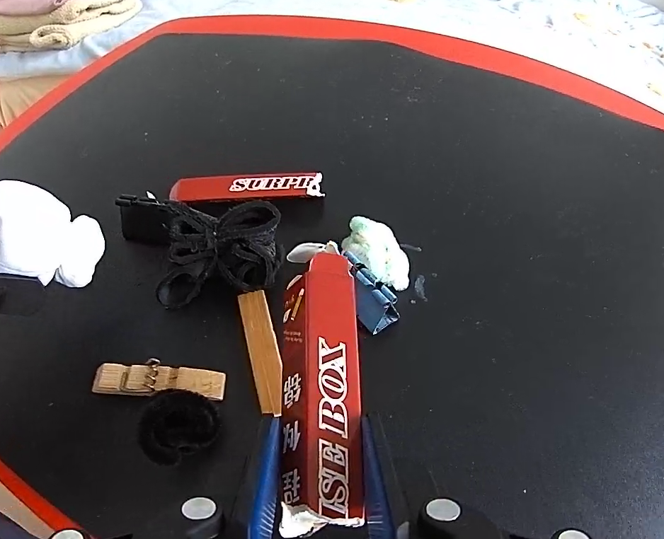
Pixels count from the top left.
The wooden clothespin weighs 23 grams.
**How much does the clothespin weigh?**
23 grams

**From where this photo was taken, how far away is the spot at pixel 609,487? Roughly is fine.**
13 cm.

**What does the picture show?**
A gripper holds a torn cardboard box piece over a black surface with a red edge, where a clothespin, a bundle of black cord, a binder clip and other small items lie.

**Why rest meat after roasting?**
Resting helps the meat keep its juices when it is cut.

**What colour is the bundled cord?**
The bundled cord is black.

